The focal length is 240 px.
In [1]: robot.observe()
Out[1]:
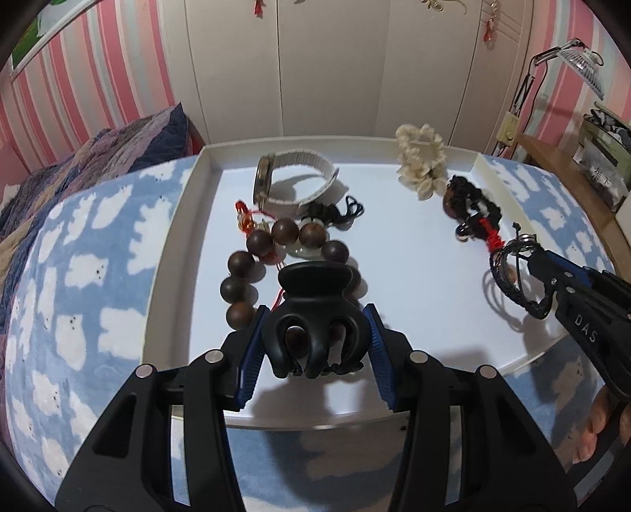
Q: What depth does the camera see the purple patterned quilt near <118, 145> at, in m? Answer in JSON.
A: {"result_m": 0.754}
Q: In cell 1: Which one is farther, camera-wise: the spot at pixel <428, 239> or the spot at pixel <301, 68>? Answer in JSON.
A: {"result": "spot at pixel <301, 68>"}
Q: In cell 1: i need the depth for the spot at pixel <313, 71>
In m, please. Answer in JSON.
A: {"result_m": 0.720}
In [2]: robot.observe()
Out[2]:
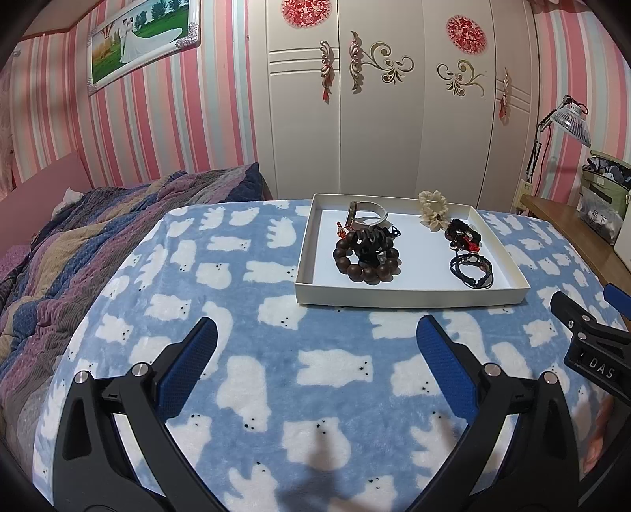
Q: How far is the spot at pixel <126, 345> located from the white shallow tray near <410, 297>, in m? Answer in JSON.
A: {"result_m": 0.355}
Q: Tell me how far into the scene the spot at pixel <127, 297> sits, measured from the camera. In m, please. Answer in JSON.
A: {"result_m": 0.283}
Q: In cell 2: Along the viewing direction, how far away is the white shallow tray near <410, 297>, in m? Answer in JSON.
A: {"result_m": 0.263}
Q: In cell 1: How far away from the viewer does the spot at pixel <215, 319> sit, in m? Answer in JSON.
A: {"result_m": 0.154}
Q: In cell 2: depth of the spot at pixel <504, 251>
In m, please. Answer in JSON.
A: {"result_m": 0.313}
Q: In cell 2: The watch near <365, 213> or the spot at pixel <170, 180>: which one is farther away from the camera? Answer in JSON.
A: {"result": "spot at pixel <170, 180>"}
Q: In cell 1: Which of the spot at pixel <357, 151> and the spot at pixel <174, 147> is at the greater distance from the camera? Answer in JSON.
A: {"result": "spot at pixel <174, 147>"}
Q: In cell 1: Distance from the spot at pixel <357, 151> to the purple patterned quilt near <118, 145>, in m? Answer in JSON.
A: {"result_m": 1.137}
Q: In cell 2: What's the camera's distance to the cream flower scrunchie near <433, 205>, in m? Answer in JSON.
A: {"result_m": 0.429}
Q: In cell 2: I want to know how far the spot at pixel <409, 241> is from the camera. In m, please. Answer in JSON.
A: {"result_m": 0.385}
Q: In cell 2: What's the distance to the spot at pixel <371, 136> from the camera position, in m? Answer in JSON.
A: {"result_m": 1.023}
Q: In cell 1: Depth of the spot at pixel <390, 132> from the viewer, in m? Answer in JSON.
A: {"result_m": 0.965}
